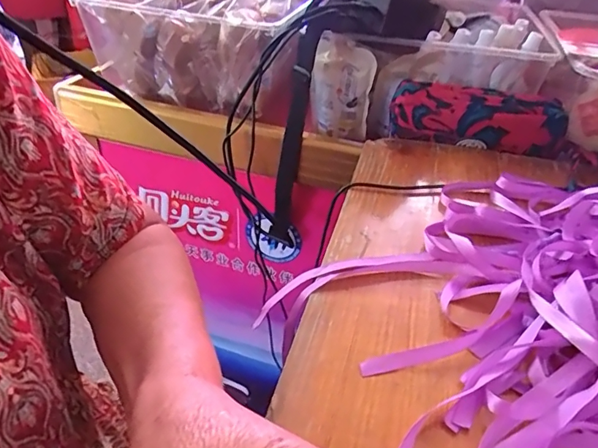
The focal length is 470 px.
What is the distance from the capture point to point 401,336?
0.307 meters

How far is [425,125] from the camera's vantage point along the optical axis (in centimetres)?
53.4

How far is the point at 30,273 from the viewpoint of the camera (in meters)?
0.265

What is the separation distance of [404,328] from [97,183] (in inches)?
8.43

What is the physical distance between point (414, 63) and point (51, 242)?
0.451m

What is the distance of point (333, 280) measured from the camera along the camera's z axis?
0.361 m

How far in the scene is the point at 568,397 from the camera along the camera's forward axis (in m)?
0.255

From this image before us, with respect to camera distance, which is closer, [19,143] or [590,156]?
[19,143]

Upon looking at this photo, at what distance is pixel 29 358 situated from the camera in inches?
9.28

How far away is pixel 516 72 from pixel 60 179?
20.90 inches

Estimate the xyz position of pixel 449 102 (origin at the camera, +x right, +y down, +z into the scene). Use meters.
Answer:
(0.164, -0.132, 0.517)

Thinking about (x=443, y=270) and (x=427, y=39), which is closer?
(x=443, y=270)

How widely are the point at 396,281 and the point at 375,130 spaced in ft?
1.097

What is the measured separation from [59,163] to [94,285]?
0.081m

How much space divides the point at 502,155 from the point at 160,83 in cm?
46.9

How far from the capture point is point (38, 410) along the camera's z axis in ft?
0.795

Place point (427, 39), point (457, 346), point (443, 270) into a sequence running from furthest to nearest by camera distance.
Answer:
1. point (427, 39)
2. point (443, 270)
3. point (457, 346)

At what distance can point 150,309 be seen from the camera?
251mm

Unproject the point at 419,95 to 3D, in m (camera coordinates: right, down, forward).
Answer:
(0.132, -0.142, 0.521)

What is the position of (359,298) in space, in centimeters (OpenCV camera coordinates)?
(4.4, 5.4, 34.3)

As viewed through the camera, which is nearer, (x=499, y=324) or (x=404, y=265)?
(x=499, y=324)

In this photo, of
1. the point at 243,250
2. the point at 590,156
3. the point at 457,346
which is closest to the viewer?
the point at 457,346

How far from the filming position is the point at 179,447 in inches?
5.54
